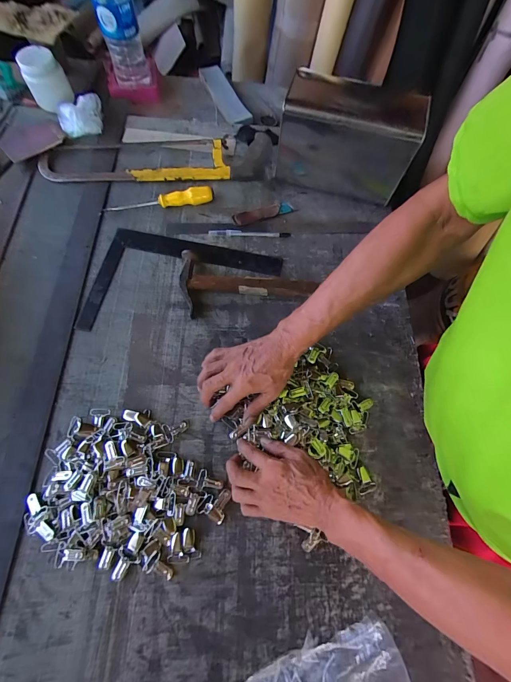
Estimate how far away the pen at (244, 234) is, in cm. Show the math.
Edge pixels: (207, 232), (290, 234)
Physical span across the view ≈ 15.5 cm
Apparent span = √((290 − 207)² + (234 − 232)²) = 83 px
Focal length ≈ 310 px
Depth = focal length × physical span ÷ apparent span = 310 × 15.5 ÷ 83 = 57.9 cm
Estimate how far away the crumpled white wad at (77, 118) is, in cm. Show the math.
Edge pixels: (57, 115), (102, 115)
Physical span across the view ≈ 9.2 cm
Apparent span = 102 − 57 = 45 px
Depth = focal length × physical span ÷ apparent span = 310 × 9.2 ÷ 45 = 63.4 cm
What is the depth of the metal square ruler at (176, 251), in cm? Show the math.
Edge pixels: (77, 322), (283, 262)
Physical span across the view ≈ 36.9 cm
Apparent span = √((283 − 77)² + (322 − 262)²) = 215 px
Depth = focal length × physical span ÷ apparent span = 310 × 36.9 ÷ 215 = 53.2 cm
